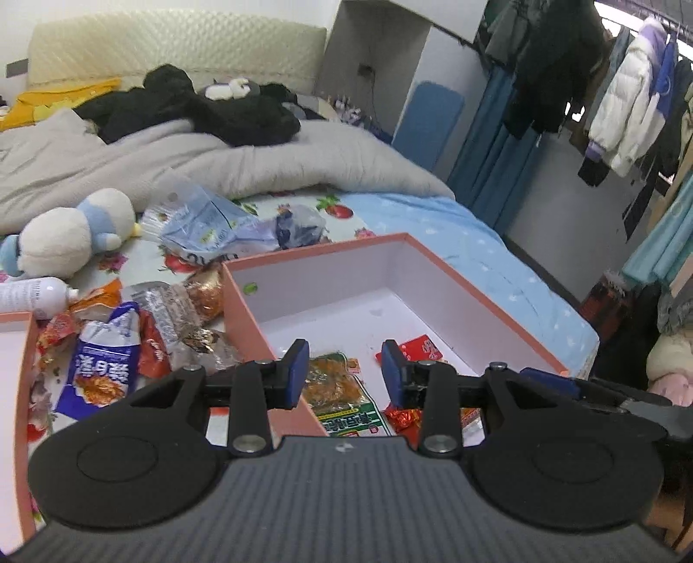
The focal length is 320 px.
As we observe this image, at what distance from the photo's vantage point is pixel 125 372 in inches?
11.26

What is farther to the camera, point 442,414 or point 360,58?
point 360,58

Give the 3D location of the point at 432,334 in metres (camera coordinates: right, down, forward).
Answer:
(0.140, 0.100, 0.503)

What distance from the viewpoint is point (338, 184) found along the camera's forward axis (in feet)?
2.655

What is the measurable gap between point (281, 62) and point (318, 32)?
31.1 centimetres

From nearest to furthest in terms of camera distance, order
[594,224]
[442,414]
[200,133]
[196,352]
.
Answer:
[442,414], [196,352], [200,133], [594,224]

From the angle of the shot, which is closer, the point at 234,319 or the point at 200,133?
the point at 234,319

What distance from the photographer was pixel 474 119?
2120mm

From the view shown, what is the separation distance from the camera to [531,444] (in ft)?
0.175

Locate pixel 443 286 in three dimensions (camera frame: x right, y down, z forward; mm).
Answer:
(147, 23, 475)

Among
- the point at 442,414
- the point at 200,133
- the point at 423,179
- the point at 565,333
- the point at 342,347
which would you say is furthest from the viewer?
the point at 423,179

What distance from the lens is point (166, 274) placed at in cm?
45.2

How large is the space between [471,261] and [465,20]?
1.746 m

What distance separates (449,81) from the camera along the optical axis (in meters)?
1.775

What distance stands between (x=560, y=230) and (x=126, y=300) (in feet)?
7.887

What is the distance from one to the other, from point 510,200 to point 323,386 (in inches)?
87.68

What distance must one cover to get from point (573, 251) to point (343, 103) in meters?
1.892

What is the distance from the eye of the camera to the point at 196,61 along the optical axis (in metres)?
1.351

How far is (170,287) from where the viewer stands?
0.388m

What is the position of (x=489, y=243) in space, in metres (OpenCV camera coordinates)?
(0.413, -0.081, 0.869)

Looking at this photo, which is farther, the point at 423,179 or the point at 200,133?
the point at 423,179

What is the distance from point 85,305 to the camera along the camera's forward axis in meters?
0.319

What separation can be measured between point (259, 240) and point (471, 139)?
2250mm
